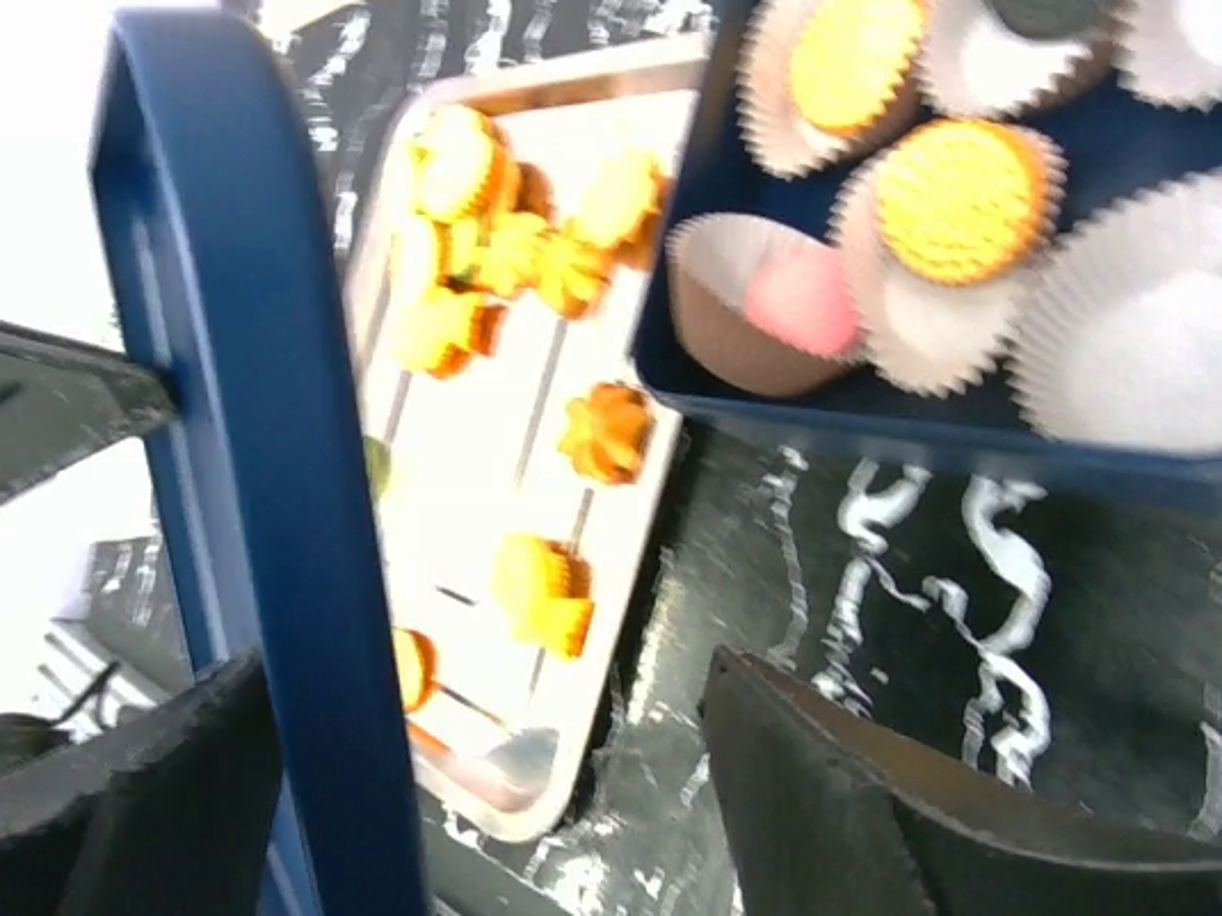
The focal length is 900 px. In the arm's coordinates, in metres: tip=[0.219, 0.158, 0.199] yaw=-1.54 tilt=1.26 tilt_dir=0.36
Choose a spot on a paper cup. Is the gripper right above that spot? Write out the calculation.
Paper cup: at (1118, 330)
Where the gripper would land: (921, 699)
Offset right in the picture ≈ 0.070 m
Offset up in the picture ≈ 0.096 m
Picture right, in the arm's axes = (cos(yaw), sin(yaw)) = (cos(-1.54), sin(-1.54)) = (0.031, -1.000)
Picture up, in the arm's axes = (-sin(yaw), cos(yaw)) = (1.000, 0.031)
Move = offset right * picture right + offset up * picture up = 0.070 * (0.031, -1.000) + 0.096 * (1.000, 0.031) = (0.098, -0.067) m
Goal = tip + move = (0.219, 0.158) + (0.098, -0.067) = (0.317, 0.091) m
Length of the move = sqrt(0.098^2 + (-0.067)^2) = 0.119 m
Lined up (within 0.02 m)? 0.119 >= 0.02, so no
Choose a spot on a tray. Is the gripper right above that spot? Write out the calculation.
Tray: at (478, 469)
Where the gripper would land: (921, 699)
Offset right in the picture ≈ -0.195 m
Offset up in the picture ≈ 0.122 m
Picture right, in the arm's axes = (cos(yaw), sin(yaw)) = (cos(-1.54), sin(-1.54)) = (0.031, -1.000)
Picture up, in the arm's axes = (-sin(yaw), cos(yaw)) = (1.000, 0.031)
Move = offset right * picture right + offset up * picture up = -0.195 * (0.031, -1.000) + 0.122 * (1.000, 0.031) = (0.116, 0.199) m
Goal = tip + move = (0.219, 0.158) + (0.116, 0.199) = (0.335, 0.357) m
Length of the move = sqrt(0.116^2 + 0.199^2) = 0.230 m
Lined up (within 0.02 m)? 0.230 >= 0.02, so no
